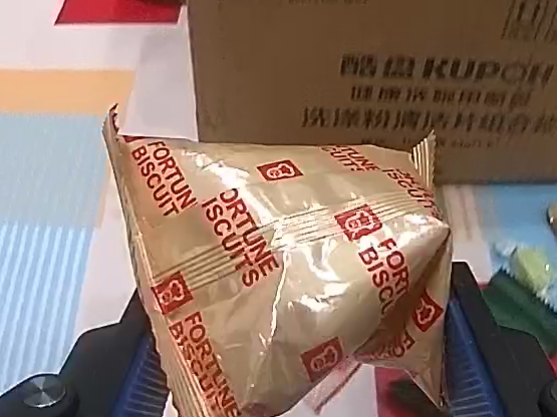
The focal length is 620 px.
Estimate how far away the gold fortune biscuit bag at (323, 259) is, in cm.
10.3
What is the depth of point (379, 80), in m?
0.282
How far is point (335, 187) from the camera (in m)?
0.107
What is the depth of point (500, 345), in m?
0.089
